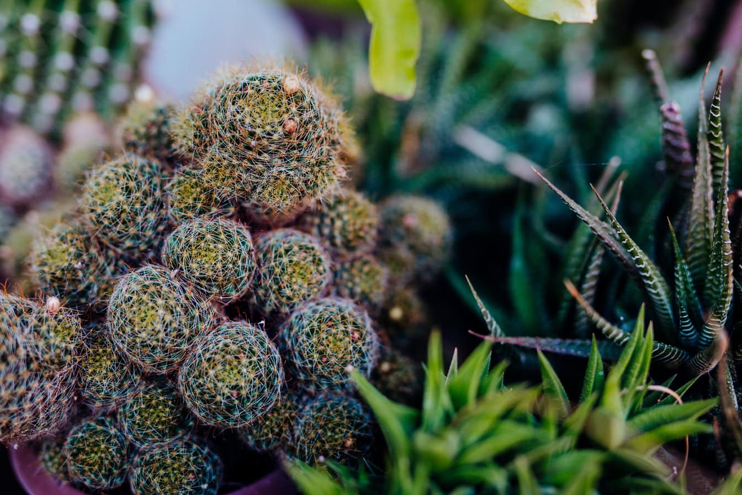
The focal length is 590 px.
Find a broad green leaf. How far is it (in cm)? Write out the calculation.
Position in the image: (554, 386)
Endpoints: (538, 351), (566, 415)
Span in the image = √((566 − 538)² + (415 − 351)²) = 70 px
True span ≈ 1.6 cm
Depth = focal length × true span ÷ span in the image = 590 × 1.6 ÷ 70 = 13.5 cm
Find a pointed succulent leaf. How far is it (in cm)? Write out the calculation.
Position in the image: (700, 203)
Endpoints: (699, 288), (706, 68)
Span in the image = √((706 − 699)² + (288 − 68)²) = 220 px
True span ≈ 5.7 cm
Depth = focal length × true span ÷ span in the image = 590 × 5.7 ÷ 220 = 15.3 cm
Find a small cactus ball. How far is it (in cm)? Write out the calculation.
Position in the image: (265, 136)
Endpoints: (193, 105), (343, 170)
Span in the image = √((343 − 193)² + (170 − 105)²) = 163 px
True span ≈ 4.0 cm
Depth = focal length × true span ÷ span in the image = 590 × 4.0 ÷ 163 = 14.5 cm
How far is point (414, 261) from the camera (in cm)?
19.6
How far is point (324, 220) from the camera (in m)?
0.17
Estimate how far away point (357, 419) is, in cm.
15.1
